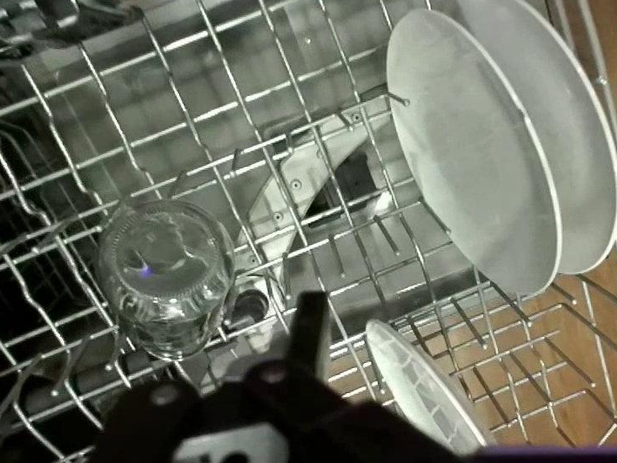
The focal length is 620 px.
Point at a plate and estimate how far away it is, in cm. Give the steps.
Pixel: (465, 129)
Edge pixels: (407, 13), (540, 291)
Span in the image = sqrt((540 - 407)^2 + (291 - 13)^2) = 308 px
Actual span ≈ 19.4 cm
Distance from the camera = focal length * actual span / span in the image = 620 * 19.4 / 308 = 39.1 cm
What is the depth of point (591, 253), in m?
0.368
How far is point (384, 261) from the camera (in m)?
0.534
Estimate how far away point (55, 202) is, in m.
0.466
